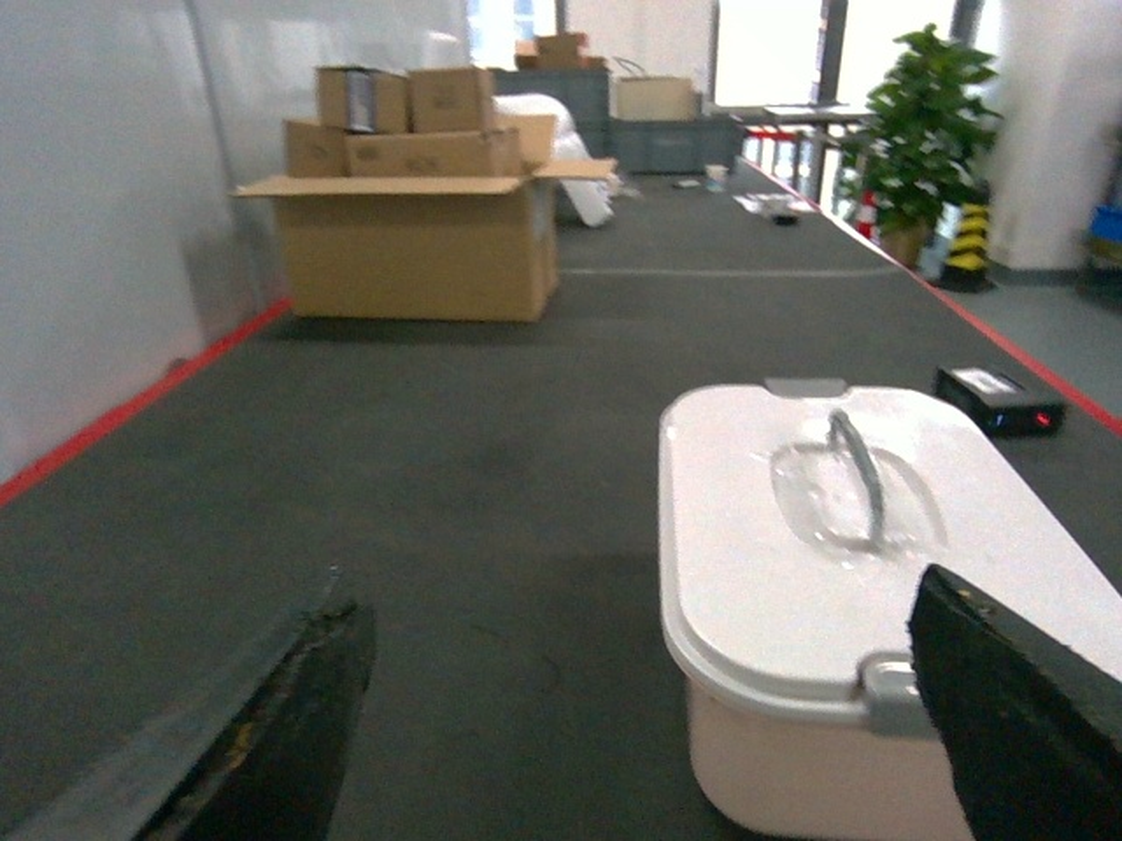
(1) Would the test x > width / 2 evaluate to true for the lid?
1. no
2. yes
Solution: 2
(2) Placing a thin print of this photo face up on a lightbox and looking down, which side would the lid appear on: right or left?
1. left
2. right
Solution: 2
